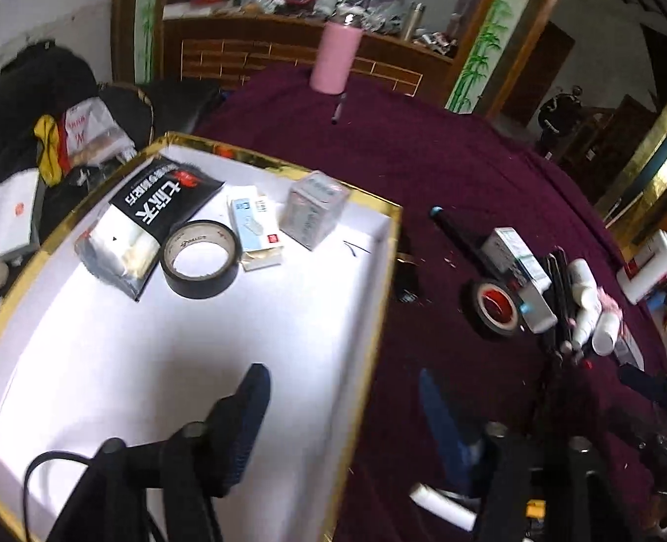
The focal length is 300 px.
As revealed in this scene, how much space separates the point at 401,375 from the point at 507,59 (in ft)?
4.74

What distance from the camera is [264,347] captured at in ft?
0.60

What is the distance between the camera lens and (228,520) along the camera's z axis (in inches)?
4.47

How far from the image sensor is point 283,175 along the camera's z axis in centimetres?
23.8

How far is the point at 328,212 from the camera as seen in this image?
8.24 inches

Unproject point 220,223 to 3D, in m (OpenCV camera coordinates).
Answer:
(-0.083, -0.036, 0.211)

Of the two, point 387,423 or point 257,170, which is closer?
point 387,423

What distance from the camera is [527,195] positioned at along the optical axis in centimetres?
45.8

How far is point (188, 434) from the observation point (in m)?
0.07

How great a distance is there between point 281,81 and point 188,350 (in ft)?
1.67

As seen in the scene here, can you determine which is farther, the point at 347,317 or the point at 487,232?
the point at 487,232

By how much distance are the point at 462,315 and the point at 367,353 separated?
0.434 ft

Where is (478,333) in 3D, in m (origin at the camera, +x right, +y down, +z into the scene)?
(0.127, 0.053, 0.238)

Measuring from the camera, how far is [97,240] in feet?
0.53

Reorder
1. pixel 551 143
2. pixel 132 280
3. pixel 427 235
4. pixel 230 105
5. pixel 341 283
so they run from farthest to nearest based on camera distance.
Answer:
1. pixel 551 143
2. pixel 230 105
3. pixel 427 235
4. pixel 341 283
5. pixel 132 280

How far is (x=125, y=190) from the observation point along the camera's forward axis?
17.6 cm

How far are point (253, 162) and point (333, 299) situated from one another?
0.14m

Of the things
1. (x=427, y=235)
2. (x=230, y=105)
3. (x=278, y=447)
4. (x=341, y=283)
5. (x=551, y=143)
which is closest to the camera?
(x=278, y=447)

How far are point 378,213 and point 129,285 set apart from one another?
0.630 feet

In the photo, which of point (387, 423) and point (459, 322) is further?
point (459, 322)

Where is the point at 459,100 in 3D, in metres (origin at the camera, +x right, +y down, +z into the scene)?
(0.588, -0.831, 1.191)

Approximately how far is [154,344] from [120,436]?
0.208 feet

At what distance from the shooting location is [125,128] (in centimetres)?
75.1
